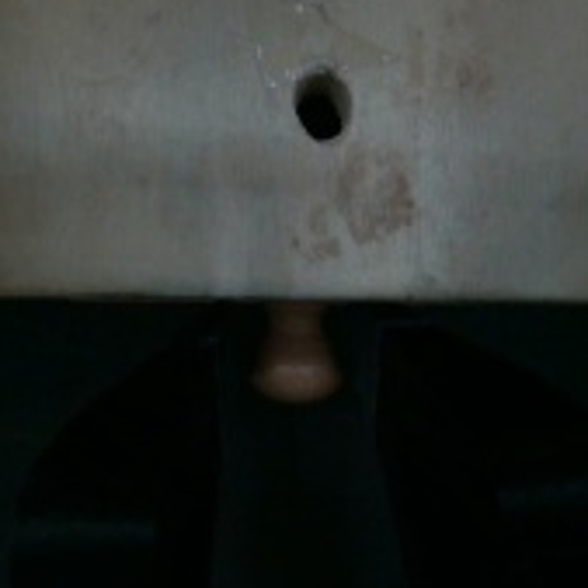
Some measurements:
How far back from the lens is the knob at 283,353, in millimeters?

approx. 129mm

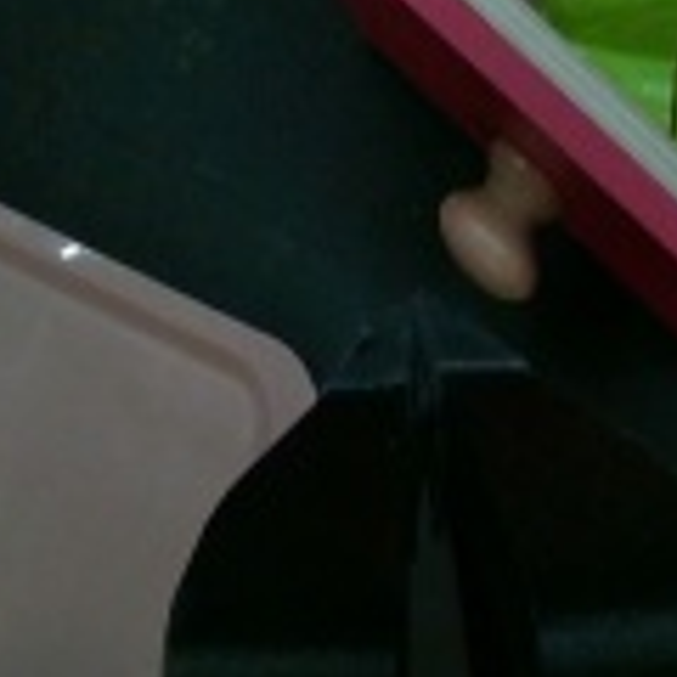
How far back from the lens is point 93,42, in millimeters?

approx. 258mm

